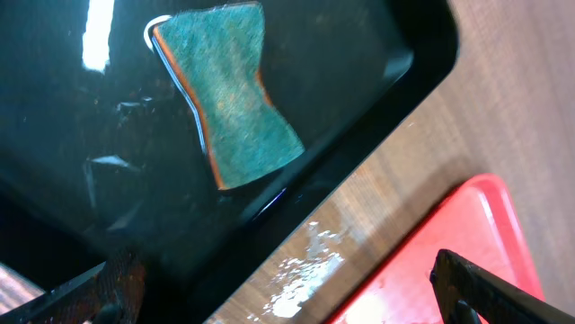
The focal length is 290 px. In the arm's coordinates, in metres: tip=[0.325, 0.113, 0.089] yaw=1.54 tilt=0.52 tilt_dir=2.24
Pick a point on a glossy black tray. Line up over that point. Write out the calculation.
Glossy black tray: at (55, 246)
Going straight down, the gripper lands at: (224, 197)
Offset right in the image: about -0.089 m
Offset up in the image: about -0.016 m
Image right, in the arm's axes = (cos(yaw), sin(yaw)) = (cos(1.54), sin(1.54)) = (0.031, 1.000)
Image up, in the arm's axes = (-sin(yaw), cos(yaw)) = (-1.000, 0.031)
Move = offset right * image right + offset up * image up = -0.089 * (0.031, 1.000) + (-0.016) * (-1.000, 0.031) = (0.013, -0.089) m
Goal = tip + move = (0.325, 0.113) + (0.013, -0.089) = (0.338, 0.024) m
Distance to move = sqrt(0.013^2 + (-0.089)^2) = 0.090 m
Lined up before the move (within 0.02 m)? 0.090 >= 0.02, so no
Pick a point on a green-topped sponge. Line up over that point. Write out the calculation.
Green-topped sponge: at (208, 40)
Going straight down, the gripper lands at: (224, 197)
Offset right in the image: about -0.013 m
Offset up in the image: about 0.087 m
Image right, in the arm's axes = (cos(yaw), sin(yaw)) = (cos(1.54), sin(1.54)) = (0.031, 1.000)
Image up, in the arm's axes = (-sin(yaw), cos(yaw)) = (-1.000, 0.031)
Move = offset right * image right + offset up * image up = -0.013 * (0.031, 1.000) + 0.087 * (-1.000, 0.031) = (-0.087, -0.010) m
Goal = tip + move = (0.325, 0.113) + (-0.087, -0.010) = (0.238, 0.103) m
Distance to move = sqrt((-0.087)^2 + (-0.010)^2) = 0.088 m
Lined up before the move (within 0.02 m)? 0.088 >= 0.02, so no
